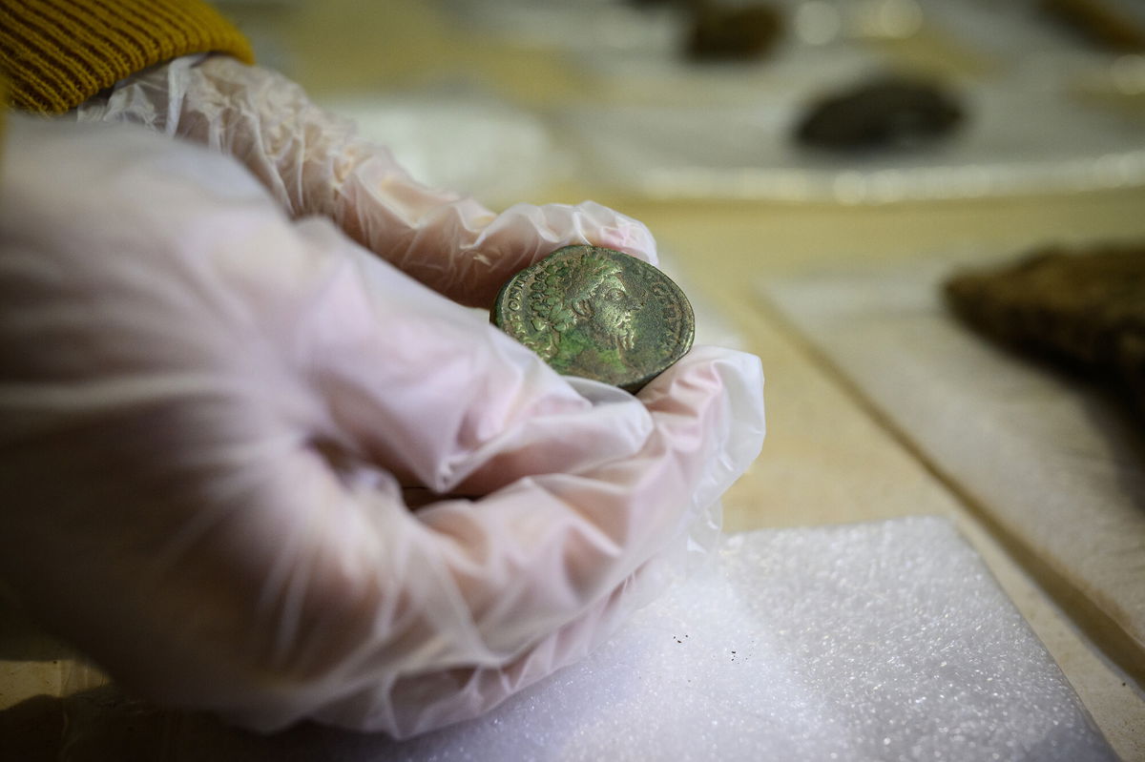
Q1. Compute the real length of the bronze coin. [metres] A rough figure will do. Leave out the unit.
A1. 0.03

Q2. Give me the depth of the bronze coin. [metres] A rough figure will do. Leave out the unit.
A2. 0.16

